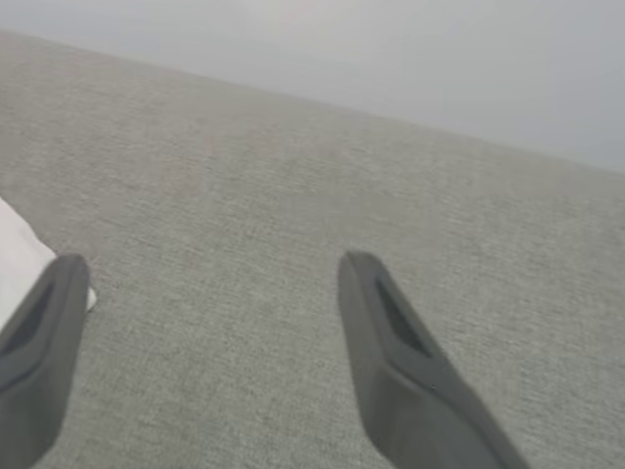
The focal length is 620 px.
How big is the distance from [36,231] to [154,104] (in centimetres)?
11.1

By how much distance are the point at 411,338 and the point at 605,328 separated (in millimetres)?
195

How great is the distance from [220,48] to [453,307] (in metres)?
0.32

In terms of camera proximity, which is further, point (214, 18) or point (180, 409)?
point (214, 18)

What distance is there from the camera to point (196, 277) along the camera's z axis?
0.782 feet

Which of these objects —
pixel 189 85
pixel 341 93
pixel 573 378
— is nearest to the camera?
pixel 573 378

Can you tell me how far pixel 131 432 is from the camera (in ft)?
0.64

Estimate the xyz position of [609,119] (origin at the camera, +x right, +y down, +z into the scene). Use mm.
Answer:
(211, -84, 477)

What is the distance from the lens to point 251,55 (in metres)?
0.49

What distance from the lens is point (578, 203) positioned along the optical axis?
1.051 feet

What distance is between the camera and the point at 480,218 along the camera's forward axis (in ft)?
0.97

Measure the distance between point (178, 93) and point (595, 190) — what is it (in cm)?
22.0

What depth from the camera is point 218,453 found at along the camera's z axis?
19.6 centimetres

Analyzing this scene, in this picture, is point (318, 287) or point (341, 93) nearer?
point (318, 287)

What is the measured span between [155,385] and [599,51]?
0.38 metres

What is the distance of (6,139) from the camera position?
279mm

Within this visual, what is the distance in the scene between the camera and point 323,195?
0.938 feet

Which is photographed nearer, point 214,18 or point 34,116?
point 34,116

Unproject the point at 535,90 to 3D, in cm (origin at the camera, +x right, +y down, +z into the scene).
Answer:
(15.9, -10.5, 47.0)

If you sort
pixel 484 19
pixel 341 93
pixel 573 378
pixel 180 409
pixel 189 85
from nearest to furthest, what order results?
pixel 180 409
pixel 573 378
pixel 189 85
pixel 484 19
pixel 341 93

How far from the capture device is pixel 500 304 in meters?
0.26

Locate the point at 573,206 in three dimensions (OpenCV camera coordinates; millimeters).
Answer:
(122, -14, 318)

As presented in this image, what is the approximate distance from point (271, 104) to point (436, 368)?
0.898 feet
